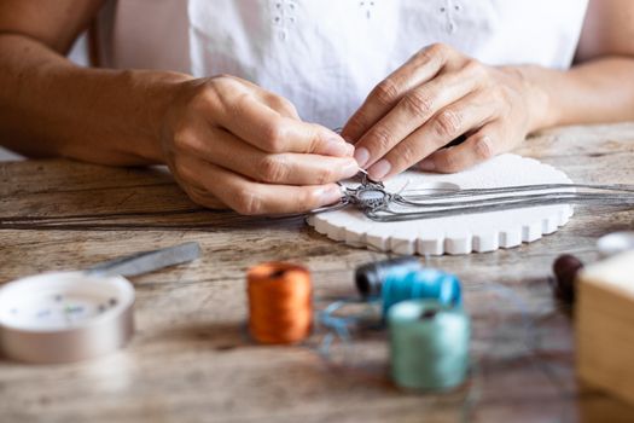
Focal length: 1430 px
Operator: Say whether the orange thread spool at column 279, row 302 sits closer to the lens than the white scalloped mat at column 460, row 225 does.
Robot: yep
Operator: I want to know how far point column 160, row 294 is from the camera. (in centimeters)
Robot: I'd say 72.7 cm.
Operator: Please identify which of the mint green thread spool at column 429, row 345 and point column 168, row 210 is nearest the camera.
Robot: The closer one is the mint green thread spool at column 429, row 345.
Operator: Work out how far point column 341, row 306 is from the camera's viewpoint. (in centimeters)
Robot: Maybe 70.4 cm.
Operator: how far between the orange thread spool at column 279, row 302 and point column 82, row 316
(in centimeters)
Robot: My estimate is 9.6 cm.
Operator: I'm checking: point column 82, row 316 further than 30 cm from the camera?
Robot: yep
